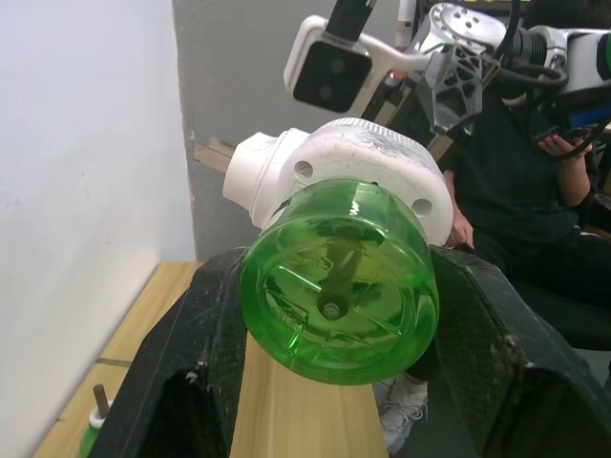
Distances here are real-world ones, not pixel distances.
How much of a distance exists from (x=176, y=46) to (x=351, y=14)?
0.519 m

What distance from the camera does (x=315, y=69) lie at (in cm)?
21.5

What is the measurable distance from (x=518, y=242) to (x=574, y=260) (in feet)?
0.468

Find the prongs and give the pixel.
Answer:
[212, 154]

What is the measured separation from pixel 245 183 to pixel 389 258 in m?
0.060

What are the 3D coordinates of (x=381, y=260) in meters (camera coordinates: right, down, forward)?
(0.016, 0.007, 0.078)

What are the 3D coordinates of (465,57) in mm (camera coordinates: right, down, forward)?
(75, -80, 176)

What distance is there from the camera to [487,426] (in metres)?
0.066

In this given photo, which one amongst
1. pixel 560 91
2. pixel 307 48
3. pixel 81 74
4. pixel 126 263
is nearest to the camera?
pixel 307 48

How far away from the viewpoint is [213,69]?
64.2cm

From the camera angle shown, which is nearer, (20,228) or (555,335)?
(555,335)

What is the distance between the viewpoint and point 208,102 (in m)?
0.668

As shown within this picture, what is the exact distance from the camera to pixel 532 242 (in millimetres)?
930

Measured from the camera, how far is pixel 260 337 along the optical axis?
0.089 meters

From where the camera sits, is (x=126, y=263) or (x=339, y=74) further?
(x=126, y=263)

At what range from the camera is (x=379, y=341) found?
86 mm

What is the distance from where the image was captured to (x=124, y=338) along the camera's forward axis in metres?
0.424

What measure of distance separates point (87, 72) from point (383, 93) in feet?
0.991
